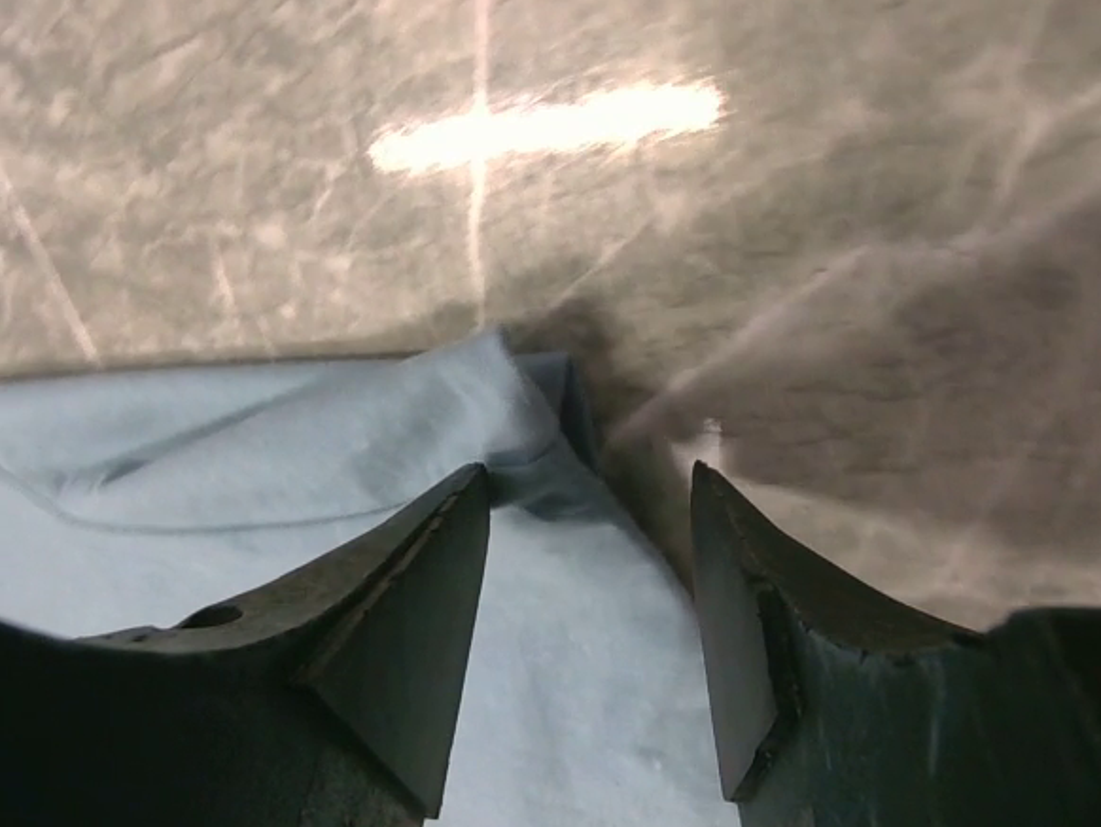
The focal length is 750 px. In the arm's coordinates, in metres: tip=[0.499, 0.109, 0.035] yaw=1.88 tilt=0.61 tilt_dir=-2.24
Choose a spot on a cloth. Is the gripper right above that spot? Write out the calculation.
Cloth: at (157, 492)
Spot straight below the gripper: (603, 463)
Offset right in the picture ≈ -0.126 m
Offset up in the picture ≈ -0.027 m
Picture right, in the arm's axes = (cos(yaw), sin(yaw)) = (cos(1.88), sin(1.88)) = (-0.304, 0.953)
Picture up, in the arm's axes = (-sin(yaw), cos(yaw)) = (-0.953, -0.304)
Move = offset right × picture right + offset up × picture up = -0.126 × (-0.304, 0.953) + (-0.027) × (-0.953, -0.304) = (0.064, -0.112) m
New position = tip + move = (0.499, 0.109) + (0.064, -0.112) = (0.563, -0.003) m
Distance to move = √(0.064² + (-0.112)²) = 0.129 m
Lined up (within 0.02 m)? 0.129 ≥ 0.02, so no
